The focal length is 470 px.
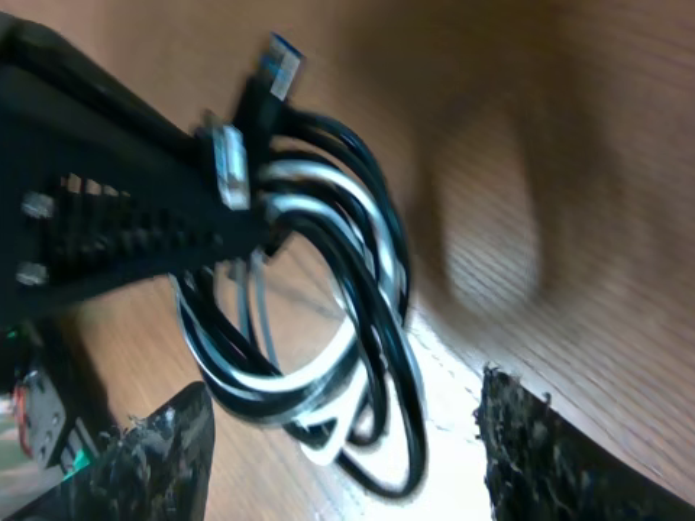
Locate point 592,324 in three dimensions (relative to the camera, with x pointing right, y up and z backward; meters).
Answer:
(0.090, -0.024, -0.175)

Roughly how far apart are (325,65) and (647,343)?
0.643ft

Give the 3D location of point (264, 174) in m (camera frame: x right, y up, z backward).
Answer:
(-0.024, 0.025, -0.136)

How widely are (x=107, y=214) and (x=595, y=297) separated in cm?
16.5

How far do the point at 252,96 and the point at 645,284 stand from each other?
0.478 feet

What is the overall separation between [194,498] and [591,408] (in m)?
0.147

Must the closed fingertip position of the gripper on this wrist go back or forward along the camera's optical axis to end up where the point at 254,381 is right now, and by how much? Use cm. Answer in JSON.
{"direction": "forward", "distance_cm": 5.0}

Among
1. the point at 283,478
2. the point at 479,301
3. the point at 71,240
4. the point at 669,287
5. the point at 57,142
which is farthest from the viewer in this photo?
the point at 283,478

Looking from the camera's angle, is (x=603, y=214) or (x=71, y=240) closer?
(x=71, y=240)

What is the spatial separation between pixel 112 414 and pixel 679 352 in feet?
1.201

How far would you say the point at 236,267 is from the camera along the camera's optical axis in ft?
0.489

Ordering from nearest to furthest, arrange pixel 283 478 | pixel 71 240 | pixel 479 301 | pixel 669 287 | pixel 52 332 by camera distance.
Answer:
pixel 71 240, pixel 669 287, pixel 479 301, pixel 283 478, pixel 52 332

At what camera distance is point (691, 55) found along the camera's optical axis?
16.1cm

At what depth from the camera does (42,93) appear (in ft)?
0.333

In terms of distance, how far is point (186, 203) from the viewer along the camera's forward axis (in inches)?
4.83

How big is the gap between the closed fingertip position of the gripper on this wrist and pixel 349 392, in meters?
0.042

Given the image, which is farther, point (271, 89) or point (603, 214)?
point (603, 214)

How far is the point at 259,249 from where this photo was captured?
14.5 centimetres

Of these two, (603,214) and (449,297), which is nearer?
(603,214)

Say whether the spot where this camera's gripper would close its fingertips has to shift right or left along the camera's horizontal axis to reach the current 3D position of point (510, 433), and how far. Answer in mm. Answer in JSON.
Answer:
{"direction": "right", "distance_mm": 30}

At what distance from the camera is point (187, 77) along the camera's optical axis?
0.317 m

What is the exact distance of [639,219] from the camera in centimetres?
16.8

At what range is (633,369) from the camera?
6.59 inches

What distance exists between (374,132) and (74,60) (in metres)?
0.138

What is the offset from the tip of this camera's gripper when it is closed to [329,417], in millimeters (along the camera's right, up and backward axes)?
(-3, -13, -46)

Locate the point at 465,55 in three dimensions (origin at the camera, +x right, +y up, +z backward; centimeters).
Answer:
(5.2, 9.0, -20.6)

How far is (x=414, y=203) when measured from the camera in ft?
0.714
